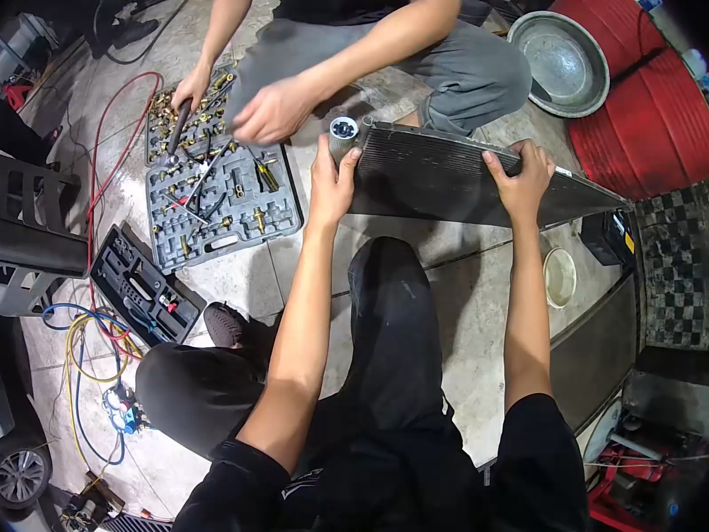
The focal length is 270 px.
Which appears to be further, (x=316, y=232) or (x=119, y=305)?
(x=119, y=305)

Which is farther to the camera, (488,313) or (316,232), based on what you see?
(488,313)

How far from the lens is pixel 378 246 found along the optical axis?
53.0 centimetres

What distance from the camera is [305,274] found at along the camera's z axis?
1.215 ft

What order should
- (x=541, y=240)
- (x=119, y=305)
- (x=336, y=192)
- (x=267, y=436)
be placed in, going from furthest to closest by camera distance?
(x=541, y=240) > (x=119, y=305) > (x=336, y=192) > (x=267, y=436)

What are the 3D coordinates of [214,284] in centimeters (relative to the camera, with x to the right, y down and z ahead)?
(-39.1, 5.2, 69.1)

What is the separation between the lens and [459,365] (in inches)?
30.56

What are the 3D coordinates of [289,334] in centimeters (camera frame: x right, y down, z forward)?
(-8.6, 9.1, 34.9)

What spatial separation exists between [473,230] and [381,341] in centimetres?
54.9

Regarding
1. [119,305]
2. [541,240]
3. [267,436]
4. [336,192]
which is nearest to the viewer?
[267,436]

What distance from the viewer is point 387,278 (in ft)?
1.619

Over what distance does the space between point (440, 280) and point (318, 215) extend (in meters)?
0.519

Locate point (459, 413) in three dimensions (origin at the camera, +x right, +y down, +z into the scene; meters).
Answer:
(0.357, 0.492, 0.770)

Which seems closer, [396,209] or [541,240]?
[396,209]

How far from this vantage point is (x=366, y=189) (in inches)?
21.55

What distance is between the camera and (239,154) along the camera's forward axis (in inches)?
27.49

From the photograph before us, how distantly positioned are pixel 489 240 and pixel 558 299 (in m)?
0.313

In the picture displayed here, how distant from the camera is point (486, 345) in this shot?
79.4cm

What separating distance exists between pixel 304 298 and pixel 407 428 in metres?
0.269

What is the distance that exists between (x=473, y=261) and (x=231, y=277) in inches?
28.52

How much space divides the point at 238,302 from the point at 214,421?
488mm

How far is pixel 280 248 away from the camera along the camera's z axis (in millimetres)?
720

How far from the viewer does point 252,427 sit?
0.263m
